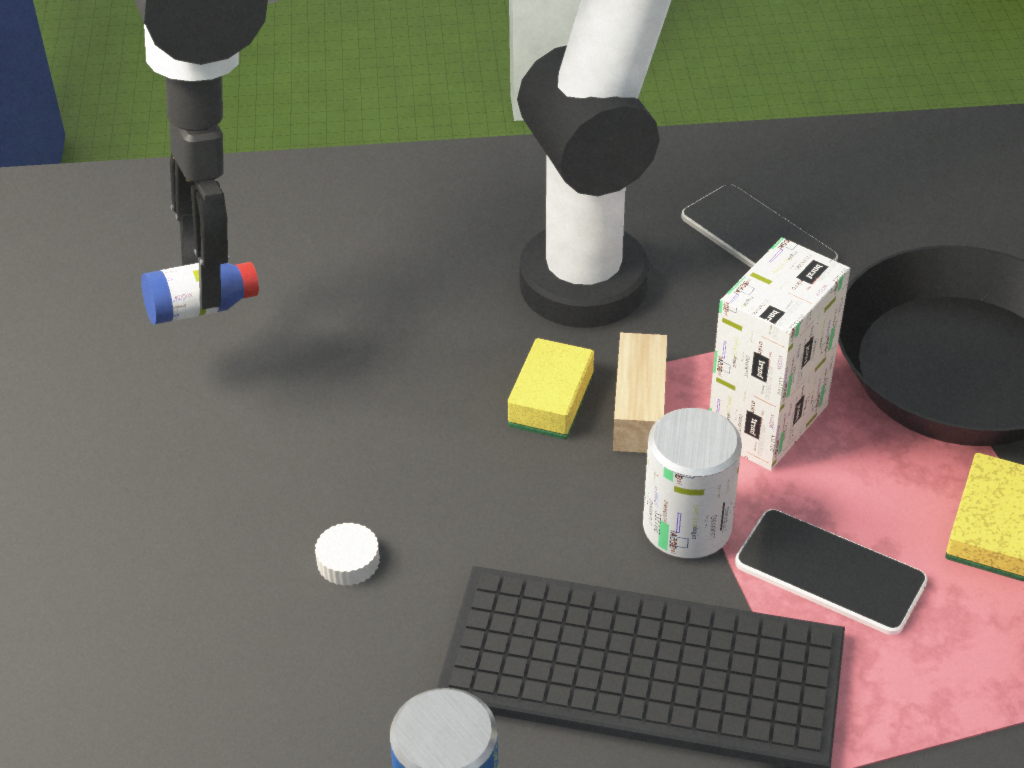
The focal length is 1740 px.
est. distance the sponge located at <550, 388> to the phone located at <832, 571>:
0.3 m.
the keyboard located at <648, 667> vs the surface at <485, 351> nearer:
The keyboard located at <648, 667>.
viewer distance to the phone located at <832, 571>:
1.4 m.
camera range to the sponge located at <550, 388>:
1.5 m.
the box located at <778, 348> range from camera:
1.4 m.
